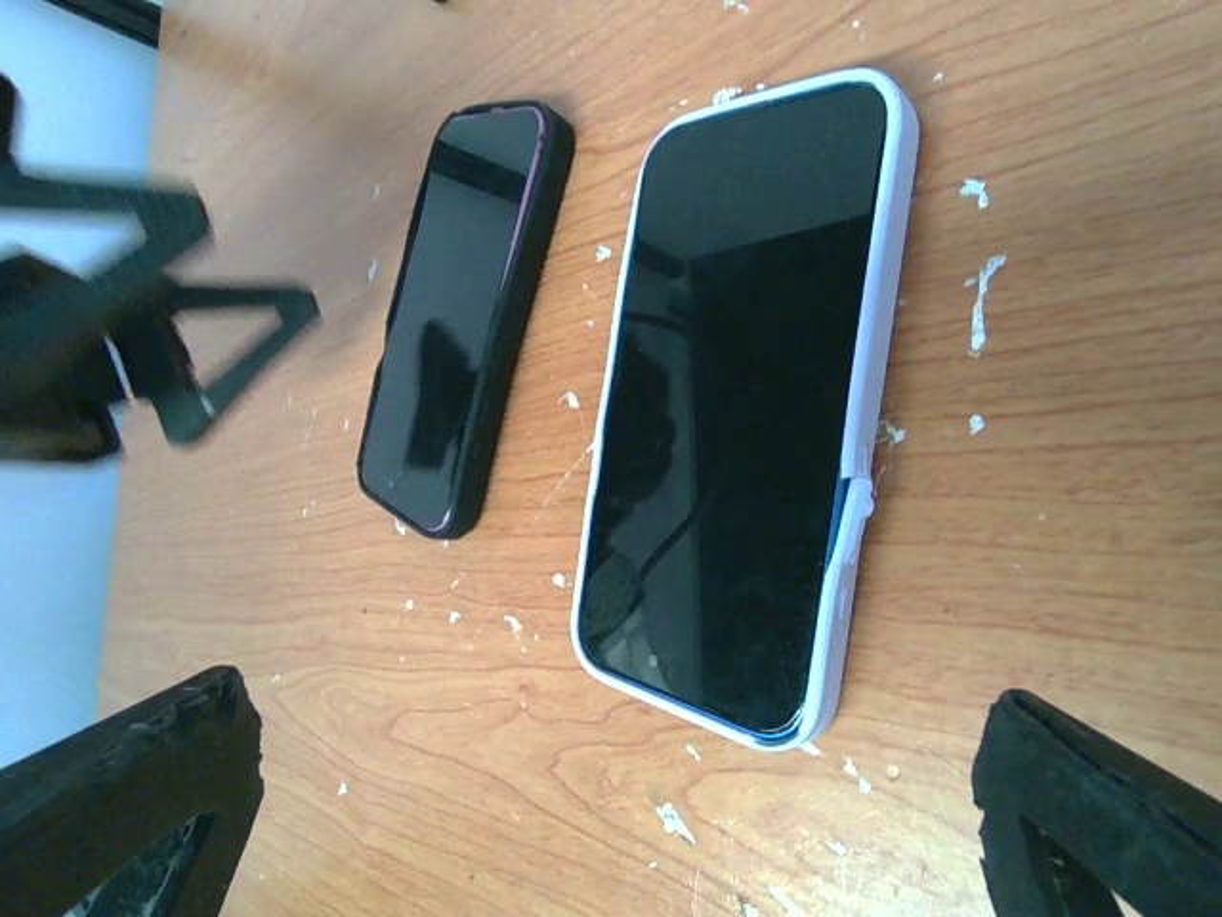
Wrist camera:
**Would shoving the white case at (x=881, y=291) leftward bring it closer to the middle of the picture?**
yes

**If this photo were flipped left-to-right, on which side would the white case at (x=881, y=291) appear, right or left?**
left

